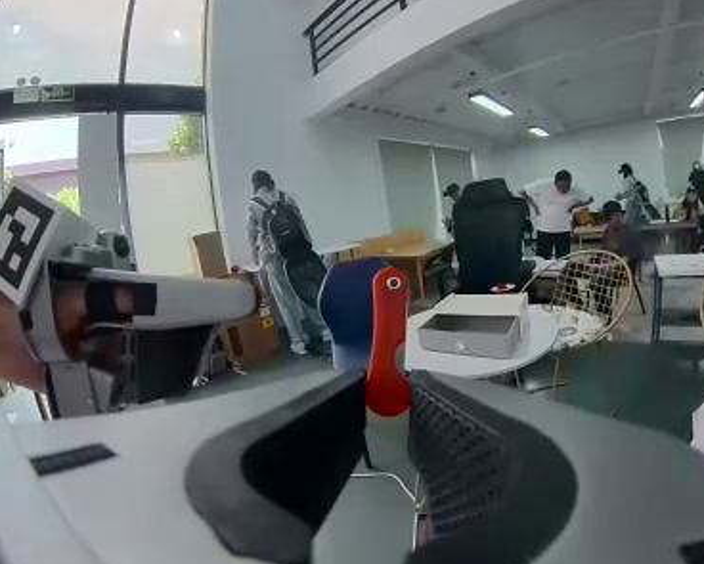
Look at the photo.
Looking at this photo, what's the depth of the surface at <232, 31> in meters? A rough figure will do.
2.5
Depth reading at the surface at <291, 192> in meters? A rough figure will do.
3.3
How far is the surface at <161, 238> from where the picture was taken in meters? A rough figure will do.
2.8
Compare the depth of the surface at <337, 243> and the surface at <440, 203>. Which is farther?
surface at <440, 203>
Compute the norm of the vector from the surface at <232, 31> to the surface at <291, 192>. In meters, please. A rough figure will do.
2.1
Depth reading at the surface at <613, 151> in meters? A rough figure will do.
3.7
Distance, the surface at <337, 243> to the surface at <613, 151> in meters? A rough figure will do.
5.3
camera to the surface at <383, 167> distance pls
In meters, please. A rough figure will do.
4.0
